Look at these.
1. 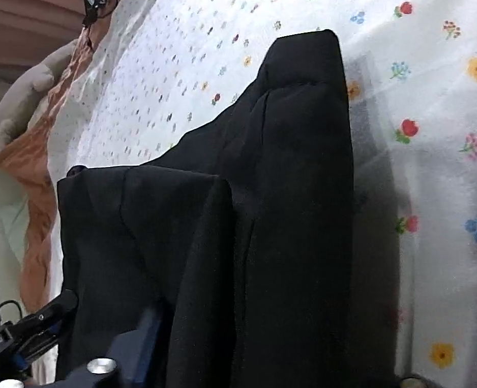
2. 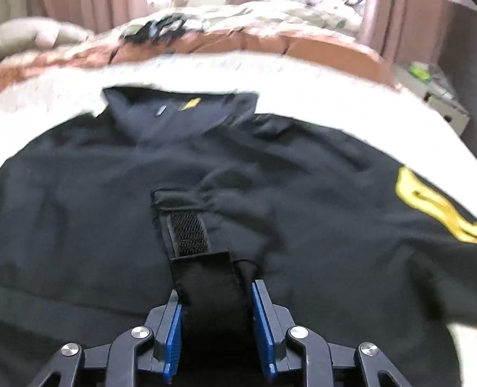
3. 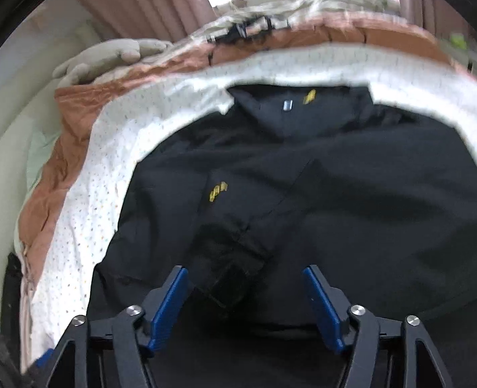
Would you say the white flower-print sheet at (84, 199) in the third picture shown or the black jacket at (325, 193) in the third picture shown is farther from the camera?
the white flower-print sheet
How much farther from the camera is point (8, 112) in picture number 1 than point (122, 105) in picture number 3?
47.4 centimeters
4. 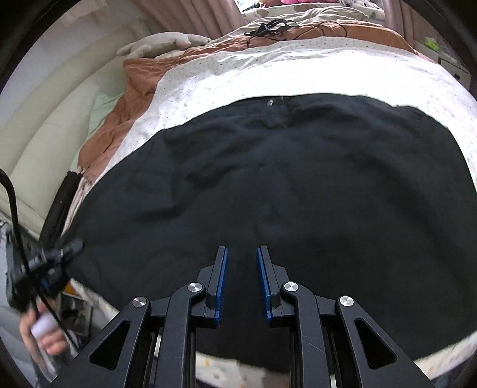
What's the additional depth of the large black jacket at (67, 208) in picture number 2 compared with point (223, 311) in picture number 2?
10.6 centimeters
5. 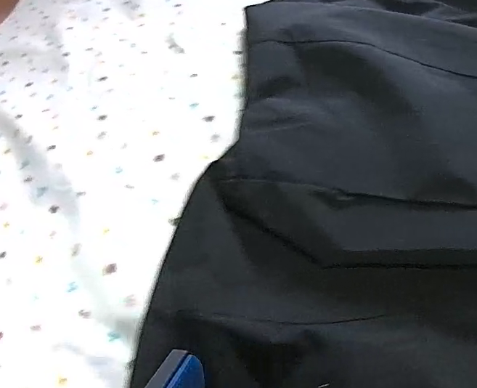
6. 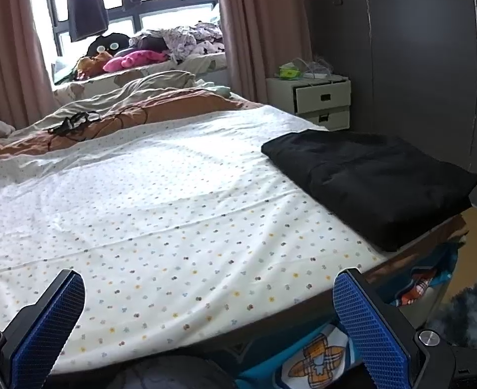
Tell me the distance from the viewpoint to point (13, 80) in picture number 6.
144.4 centimeters
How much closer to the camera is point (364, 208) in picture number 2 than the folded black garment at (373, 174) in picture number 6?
27.6 centimeters
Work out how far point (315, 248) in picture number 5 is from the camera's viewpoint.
21.1 centimeters
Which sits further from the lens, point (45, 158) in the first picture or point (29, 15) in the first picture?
point (29, 15) in the first picture
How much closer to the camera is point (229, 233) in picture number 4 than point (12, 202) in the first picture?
99.0 centimeters
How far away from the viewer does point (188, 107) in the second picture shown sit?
34.9 centimeters
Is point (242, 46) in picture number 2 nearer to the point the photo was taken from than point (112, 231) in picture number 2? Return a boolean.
false
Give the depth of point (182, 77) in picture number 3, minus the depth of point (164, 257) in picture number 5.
25.0 centimeters
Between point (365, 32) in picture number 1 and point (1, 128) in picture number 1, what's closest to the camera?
point (365, 32) in picture number 1
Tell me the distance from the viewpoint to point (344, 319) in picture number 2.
14.5 centimeters
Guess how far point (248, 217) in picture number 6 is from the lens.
51.9 centimeters
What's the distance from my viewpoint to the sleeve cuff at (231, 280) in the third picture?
17.2 centimeters
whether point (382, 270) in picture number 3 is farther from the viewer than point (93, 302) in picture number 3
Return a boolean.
false
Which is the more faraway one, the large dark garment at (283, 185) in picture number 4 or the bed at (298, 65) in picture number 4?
the bed
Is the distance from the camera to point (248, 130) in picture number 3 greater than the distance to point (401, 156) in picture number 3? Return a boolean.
true
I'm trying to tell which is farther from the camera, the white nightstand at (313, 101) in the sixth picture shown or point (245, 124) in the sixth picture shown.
the white nightstand at (313, 101) in the sixth picture shown
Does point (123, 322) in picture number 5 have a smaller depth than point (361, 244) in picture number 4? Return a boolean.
false
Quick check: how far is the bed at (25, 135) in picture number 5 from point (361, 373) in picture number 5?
29.1 centimeters
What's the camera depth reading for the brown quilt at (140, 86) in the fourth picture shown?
67.9 centimeters
